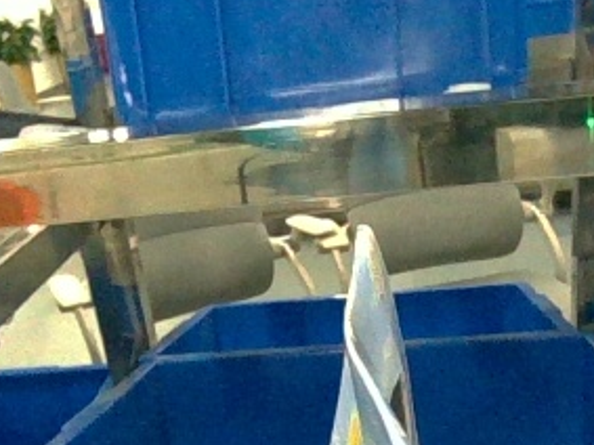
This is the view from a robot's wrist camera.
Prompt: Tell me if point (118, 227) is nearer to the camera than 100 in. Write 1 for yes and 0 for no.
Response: 1

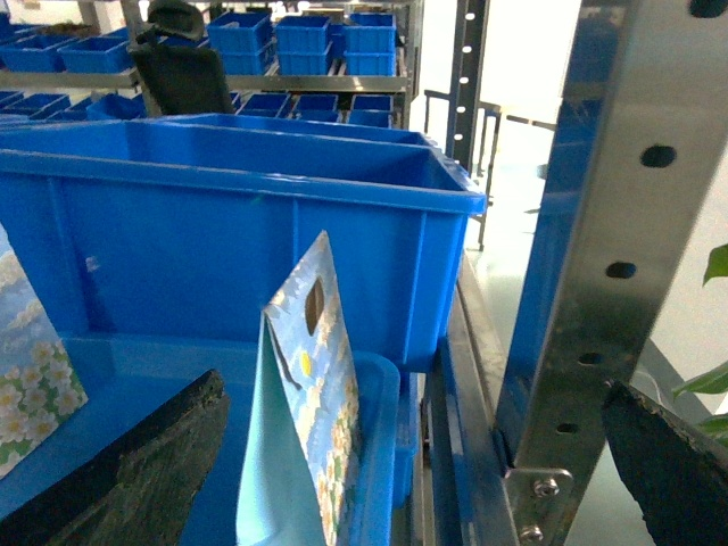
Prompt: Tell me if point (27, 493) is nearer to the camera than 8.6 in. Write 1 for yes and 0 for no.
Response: 0

